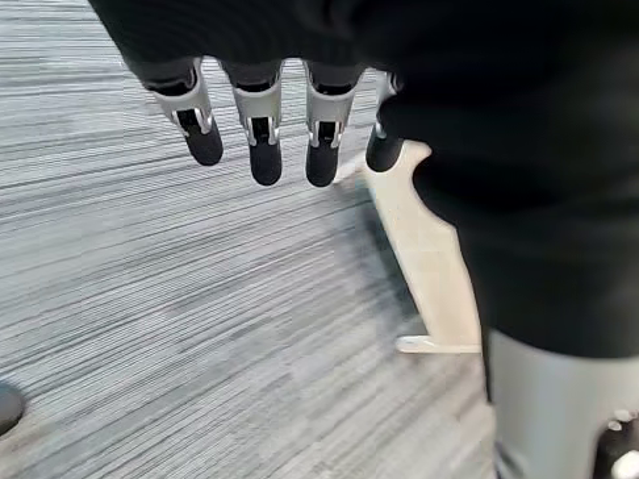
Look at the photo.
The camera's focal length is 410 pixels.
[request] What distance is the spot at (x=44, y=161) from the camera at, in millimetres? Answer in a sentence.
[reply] The estimated depth of the spot at (x=44, y=161) from the camera is 533 millimetres.
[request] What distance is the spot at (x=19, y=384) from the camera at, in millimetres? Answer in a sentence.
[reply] The estimated depth of the spot at (x=19, y=384) from the camera is 472 millimetres.
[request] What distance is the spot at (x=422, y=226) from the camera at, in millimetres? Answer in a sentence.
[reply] The estimated depth of the spot at (x=422, y=226) from the camera is 734 millimetres.
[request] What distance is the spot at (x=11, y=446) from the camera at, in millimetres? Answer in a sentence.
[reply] The estimated depth of the spot at (x=11, y=446) from the camera is 458 millimetres.
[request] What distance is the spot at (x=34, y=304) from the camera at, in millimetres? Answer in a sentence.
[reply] The estimated depth of the spot at (x=34, y=304) from the camera is 497 millimetres.
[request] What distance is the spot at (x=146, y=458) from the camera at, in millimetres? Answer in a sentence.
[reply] The estimated depth of the spot at (x=146, y=458) from the camera is 539 millimetres.
